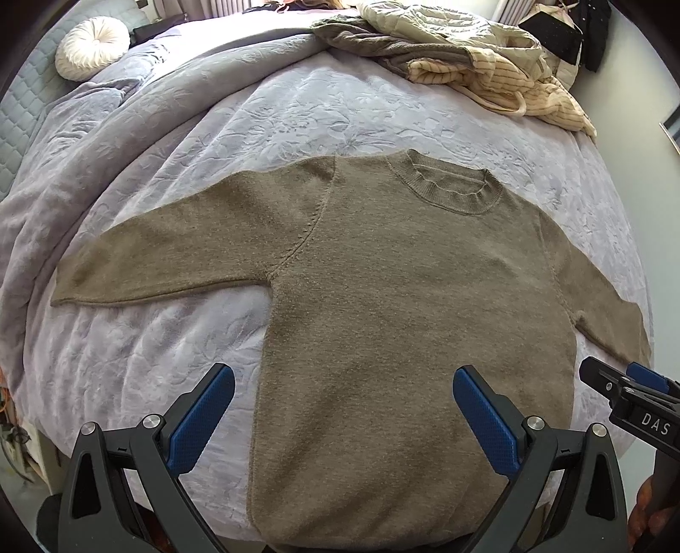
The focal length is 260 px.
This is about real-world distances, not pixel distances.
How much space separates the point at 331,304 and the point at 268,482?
0.19 meters

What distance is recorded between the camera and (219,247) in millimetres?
277

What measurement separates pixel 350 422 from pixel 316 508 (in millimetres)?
100

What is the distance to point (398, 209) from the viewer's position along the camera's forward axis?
0.31 meters

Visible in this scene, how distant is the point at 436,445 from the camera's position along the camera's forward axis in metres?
0.21

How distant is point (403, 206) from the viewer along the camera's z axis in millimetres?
308

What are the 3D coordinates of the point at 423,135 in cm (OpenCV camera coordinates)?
(12.9, -24.1, 34.6)

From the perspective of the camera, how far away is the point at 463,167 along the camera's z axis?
330mm

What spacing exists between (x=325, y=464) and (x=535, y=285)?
335 mm

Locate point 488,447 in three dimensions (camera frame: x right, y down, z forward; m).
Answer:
(0.054, 0.058, 0.071)

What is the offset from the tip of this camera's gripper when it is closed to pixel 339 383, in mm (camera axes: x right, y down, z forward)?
(-2, 56, 105)

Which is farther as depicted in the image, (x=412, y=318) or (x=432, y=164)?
(x=432, y=164)

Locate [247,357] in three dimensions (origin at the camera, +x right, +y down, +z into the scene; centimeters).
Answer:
(-9.5, 7.0, 24.6)

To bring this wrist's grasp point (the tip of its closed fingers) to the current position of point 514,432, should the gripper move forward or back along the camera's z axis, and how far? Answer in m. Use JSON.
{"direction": "back", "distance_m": 0.071}

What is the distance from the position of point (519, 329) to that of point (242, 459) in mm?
342

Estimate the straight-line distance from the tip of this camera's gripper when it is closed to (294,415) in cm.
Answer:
13.3

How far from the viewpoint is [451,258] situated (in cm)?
28.8

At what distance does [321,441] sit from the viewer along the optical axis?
0.709 ft

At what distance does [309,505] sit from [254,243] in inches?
11.26

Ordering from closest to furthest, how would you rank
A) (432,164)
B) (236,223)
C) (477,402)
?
(477,402), (236,223), (432,164)

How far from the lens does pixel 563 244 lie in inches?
12.02

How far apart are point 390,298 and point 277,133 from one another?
29.0 cm

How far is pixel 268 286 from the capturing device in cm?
27.1

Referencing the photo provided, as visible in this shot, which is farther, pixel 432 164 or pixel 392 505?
pixel 432 164

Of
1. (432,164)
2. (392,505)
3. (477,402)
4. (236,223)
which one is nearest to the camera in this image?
(477,402)

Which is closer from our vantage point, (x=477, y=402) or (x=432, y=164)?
(x=477, y=402)

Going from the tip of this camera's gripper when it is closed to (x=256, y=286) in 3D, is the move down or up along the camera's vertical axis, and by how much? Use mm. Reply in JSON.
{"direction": "up", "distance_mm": 36}
